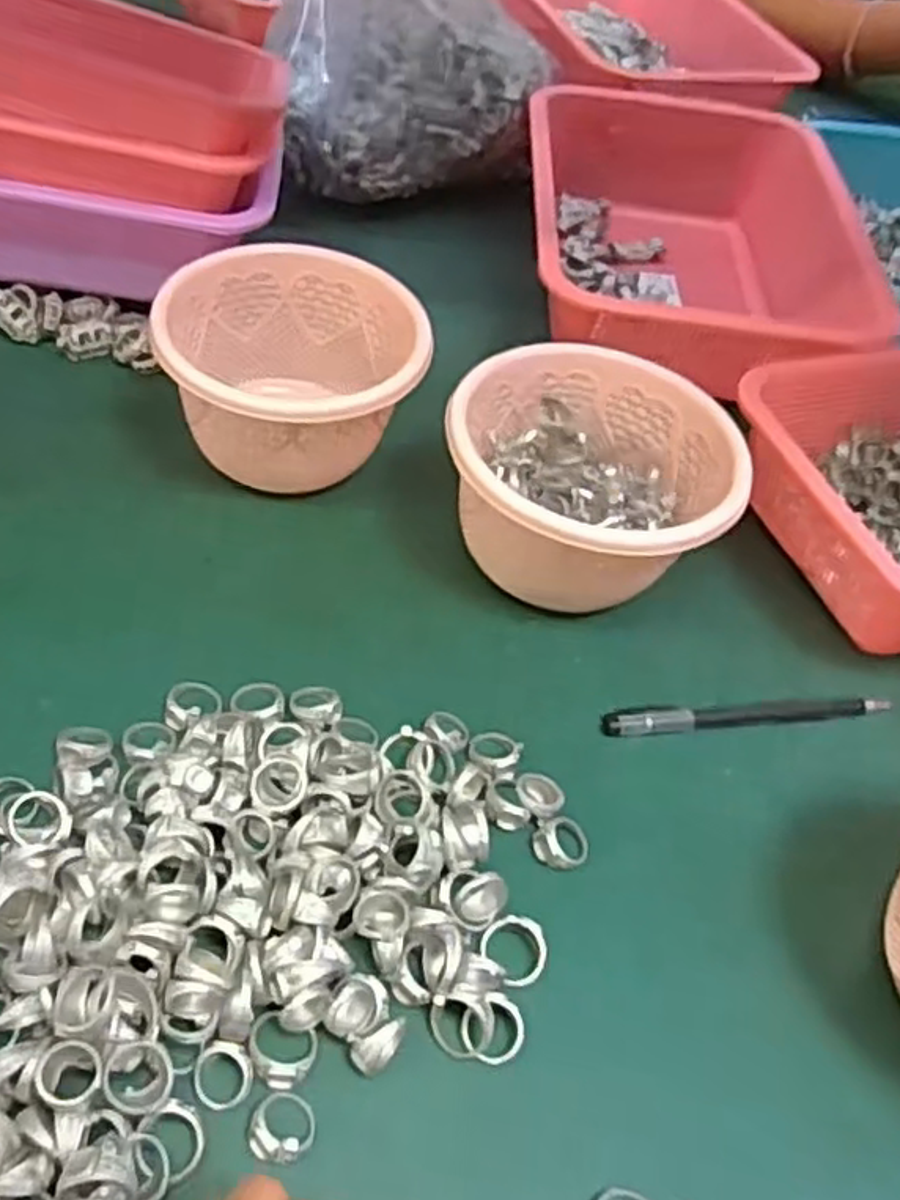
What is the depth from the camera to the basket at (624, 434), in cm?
51.0
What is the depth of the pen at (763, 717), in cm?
47.6
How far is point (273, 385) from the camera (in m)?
0.504
